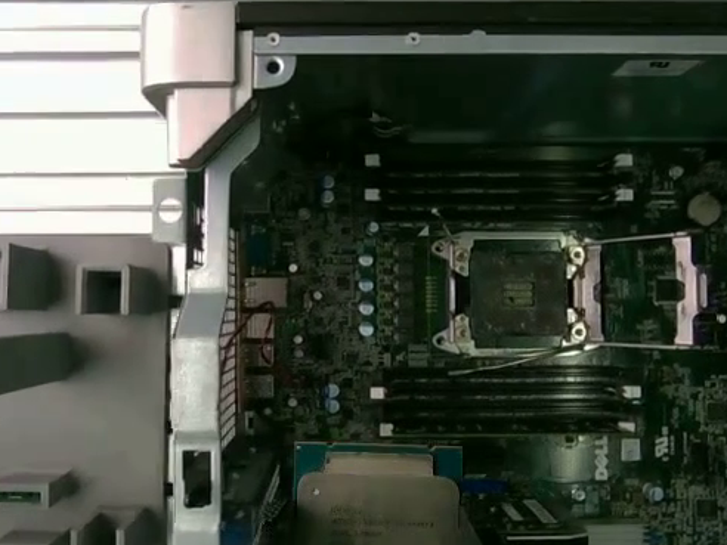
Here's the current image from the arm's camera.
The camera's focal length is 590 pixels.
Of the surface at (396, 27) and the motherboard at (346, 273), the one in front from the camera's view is the surface at (396, 27).
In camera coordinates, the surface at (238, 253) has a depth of 0.322 m.
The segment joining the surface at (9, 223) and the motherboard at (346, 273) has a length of 0.221 m.
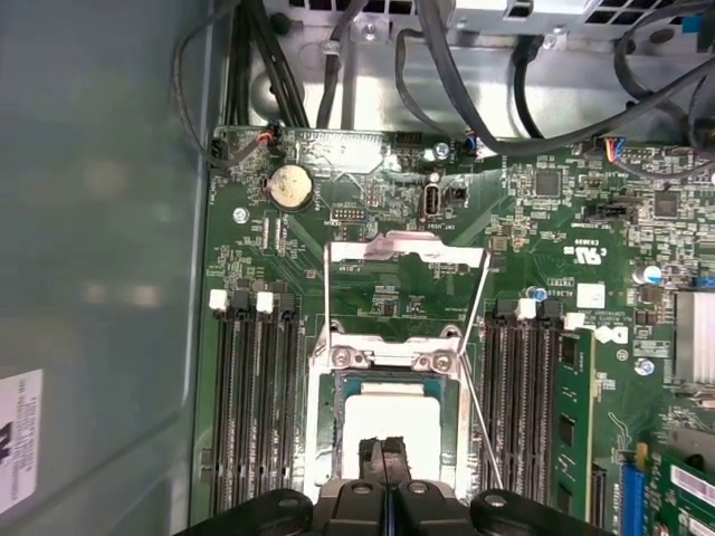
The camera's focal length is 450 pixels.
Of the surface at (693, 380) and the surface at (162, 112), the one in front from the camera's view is the surface at (162, 112).
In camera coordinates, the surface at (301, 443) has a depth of 0.205 m.
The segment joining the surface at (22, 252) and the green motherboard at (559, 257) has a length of 0.205 m.
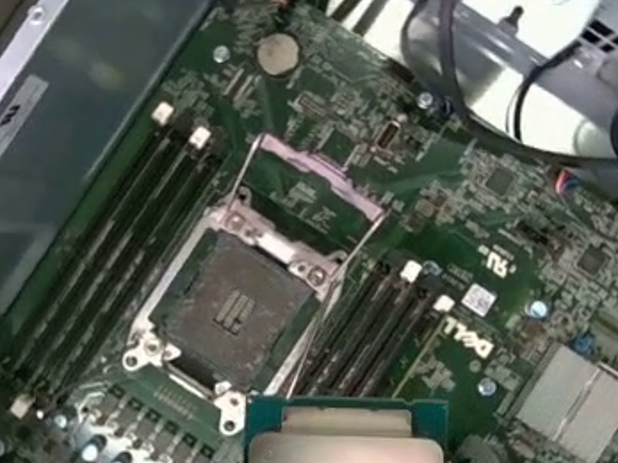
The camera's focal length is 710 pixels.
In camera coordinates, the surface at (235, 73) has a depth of 0.339 m.
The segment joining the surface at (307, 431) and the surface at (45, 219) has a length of 0.204 m.
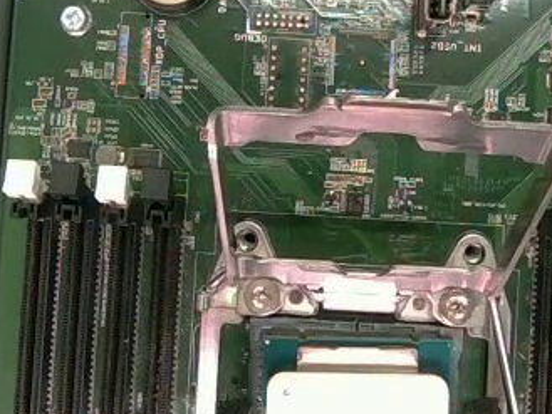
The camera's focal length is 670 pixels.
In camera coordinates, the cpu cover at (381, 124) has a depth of 0.163 m.
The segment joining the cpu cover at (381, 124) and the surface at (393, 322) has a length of 0.048 m.
